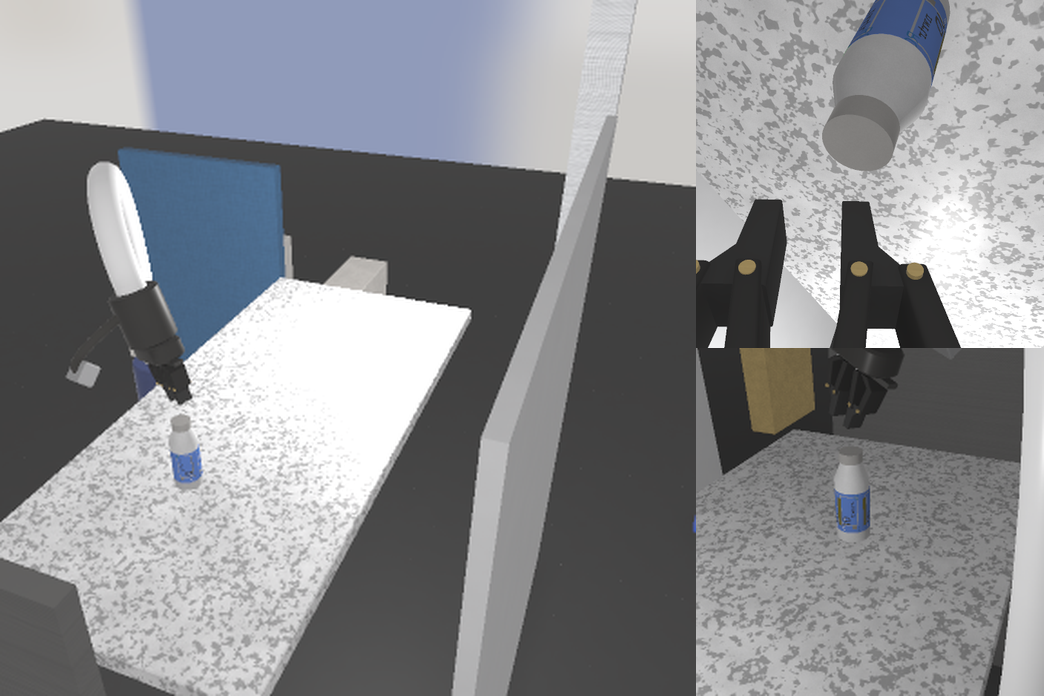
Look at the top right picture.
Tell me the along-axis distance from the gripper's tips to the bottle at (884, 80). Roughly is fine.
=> 5 centimeters
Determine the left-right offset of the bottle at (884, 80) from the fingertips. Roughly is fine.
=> 3 centimeters right
